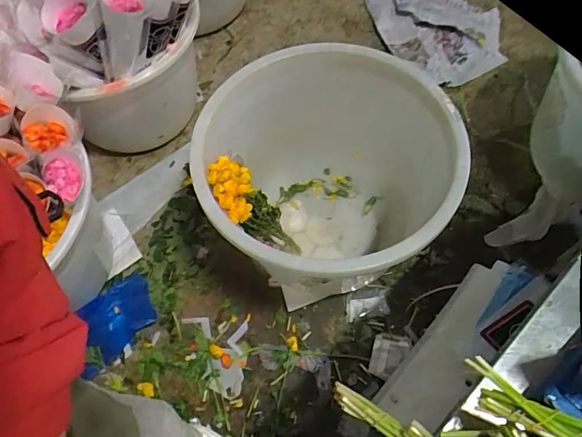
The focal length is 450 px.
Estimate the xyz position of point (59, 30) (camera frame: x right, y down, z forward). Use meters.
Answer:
(-0.492, -0.399, 0.961)

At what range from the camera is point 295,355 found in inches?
46.96

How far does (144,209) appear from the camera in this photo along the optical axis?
1.396 metres

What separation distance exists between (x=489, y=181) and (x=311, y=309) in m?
0.703

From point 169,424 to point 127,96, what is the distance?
0.809m

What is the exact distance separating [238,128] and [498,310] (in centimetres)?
80.8

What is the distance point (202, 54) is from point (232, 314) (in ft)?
3.383

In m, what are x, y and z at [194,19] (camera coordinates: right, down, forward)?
(-0.275, -0.563, 1.284)

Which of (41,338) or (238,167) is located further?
(238,167)

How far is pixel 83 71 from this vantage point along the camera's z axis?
3.688ft

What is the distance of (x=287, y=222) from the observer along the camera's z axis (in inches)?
54.43

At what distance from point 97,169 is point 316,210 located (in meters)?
0.719

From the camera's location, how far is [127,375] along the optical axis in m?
1.172

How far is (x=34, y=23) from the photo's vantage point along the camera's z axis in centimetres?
98.2

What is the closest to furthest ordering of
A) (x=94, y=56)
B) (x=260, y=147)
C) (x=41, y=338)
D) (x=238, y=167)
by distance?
(x=41, y=338), (x=238, y=167), (x=94, y=56), (x=260, y=147)

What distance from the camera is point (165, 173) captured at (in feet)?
4.707

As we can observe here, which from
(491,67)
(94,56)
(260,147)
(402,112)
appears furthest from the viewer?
(491,67)

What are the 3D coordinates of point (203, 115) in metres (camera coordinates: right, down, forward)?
(-0.239, -0.279, 1.230)

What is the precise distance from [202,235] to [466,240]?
2.547ft

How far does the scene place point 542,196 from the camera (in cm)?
135.2

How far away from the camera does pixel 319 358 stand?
1.185 metres

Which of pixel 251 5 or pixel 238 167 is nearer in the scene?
pixel 238 167
